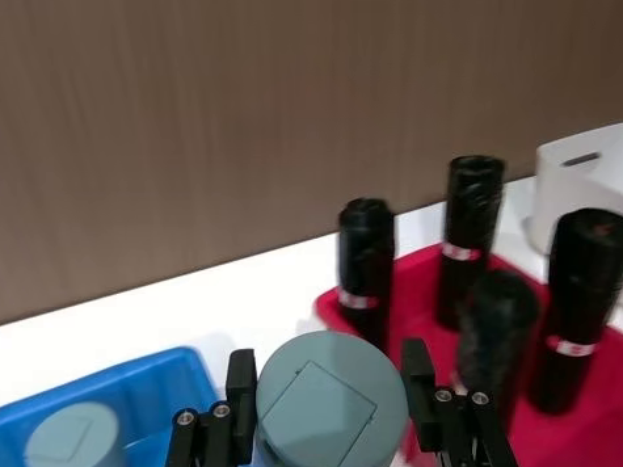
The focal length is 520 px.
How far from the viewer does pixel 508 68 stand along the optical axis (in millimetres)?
630

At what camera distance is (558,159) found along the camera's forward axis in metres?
0.582

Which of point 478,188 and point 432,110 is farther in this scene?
point 432,110

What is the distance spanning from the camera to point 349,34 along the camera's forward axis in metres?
0.509

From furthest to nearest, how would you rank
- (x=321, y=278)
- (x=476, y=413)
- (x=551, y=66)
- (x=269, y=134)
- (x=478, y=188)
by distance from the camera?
(x=551, y=66) → (x=321, y=278) → (x=269, y=134) → (x=478, y=188) → (x=476, y=413)

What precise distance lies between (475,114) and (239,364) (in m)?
0.556

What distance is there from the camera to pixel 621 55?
0.715m

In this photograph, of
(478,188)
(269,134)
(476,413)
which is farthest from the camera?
(269,134)

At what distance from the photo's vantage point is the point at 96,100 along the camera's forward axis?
43.2cm

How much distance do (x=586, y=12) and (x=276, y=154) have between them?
450 millimetres

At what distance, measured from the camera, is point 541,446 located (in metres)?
0.389

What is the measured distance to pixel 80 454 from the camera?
29.1 cm

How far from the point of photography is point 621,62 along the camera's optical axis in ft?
2.367

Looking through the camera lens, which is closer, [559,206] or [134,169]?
[134,169]

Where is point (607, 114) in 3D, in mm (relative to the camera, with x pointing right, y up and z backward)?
(450, 180, -770)

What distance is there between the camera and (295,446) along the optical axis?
0.540 feet

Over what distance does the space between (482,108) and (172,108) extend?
0.390 meters

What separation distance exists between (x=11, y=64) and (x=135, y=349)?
0.860ft

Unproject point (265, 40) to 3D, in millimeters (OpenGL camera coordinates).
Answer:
(-43, 182, -473)

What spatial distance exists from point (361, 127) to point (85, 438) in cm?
40.6

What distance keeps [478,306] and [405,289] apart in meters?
0.188

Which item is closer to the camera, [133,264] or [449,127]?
[133,264]

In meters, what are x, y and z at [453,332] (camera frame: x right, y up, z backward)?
(0.131, -0.091, -0.486)
